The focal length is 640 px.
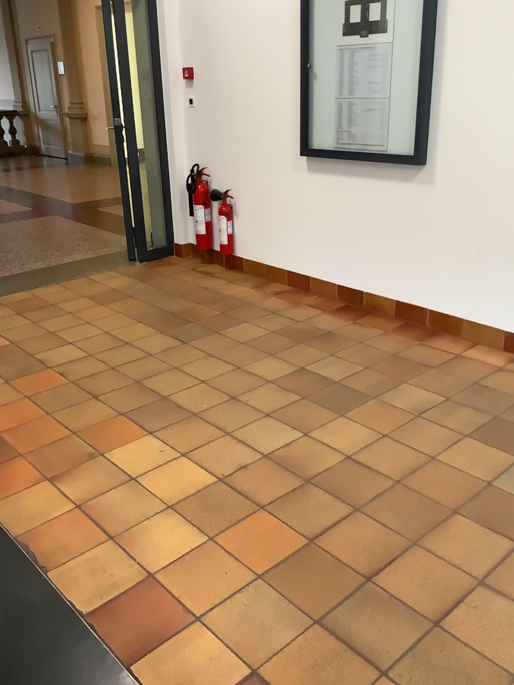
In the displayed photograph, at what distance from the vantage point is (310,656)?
5.90 feet

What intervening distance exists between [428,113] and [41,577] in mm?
3079

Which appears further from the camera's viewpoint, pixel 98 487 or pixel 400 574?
pixel 98 487

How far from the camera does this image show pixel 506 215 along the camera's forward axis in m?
3.48

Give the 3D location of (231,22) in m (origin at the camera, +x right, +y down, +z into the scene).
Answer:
(-0.18, -2.29, 4.55)

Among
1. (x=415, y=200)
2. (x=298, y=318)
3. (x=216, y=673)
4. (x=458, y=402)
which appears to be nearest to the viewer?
(x=216, y=673)

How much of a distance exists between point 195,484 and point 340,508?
0.58m

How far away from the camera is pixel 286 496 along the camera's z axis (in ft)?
8.14

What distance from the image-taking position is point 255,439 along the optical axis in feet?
9.39

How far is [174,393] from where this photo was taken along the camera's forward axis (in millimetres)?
3264

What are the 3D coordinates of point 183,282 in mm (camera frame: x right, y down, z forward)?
(-569, -469, 4952)

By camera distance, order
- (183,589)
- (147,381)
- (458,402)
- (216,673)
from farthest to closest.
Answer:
1. (147,381)
2. (458,402)
3. (183,589)
4. (216,673)

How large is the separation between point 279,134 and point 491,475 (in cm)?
289

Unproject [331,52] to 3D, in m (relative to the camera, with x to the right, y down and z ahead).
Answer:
(0.46, -1.81, 3.99)

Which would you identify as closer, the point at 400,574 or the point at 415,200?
the point at 400,574

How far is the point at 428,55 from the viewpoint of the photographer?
3.54 m

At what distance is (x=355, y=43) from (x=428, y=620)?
10.7 feet

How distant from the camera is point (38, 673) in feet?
5.76

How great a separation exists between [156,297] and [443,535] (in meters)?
2.93

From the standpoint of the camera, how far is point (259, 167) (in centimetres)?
479

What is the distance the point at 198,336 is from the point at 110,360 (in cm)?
59

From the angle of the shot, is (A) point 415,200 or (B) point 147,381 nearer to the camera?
(B) point 147,381

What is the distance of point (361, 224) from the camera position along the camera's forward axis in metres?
4.25
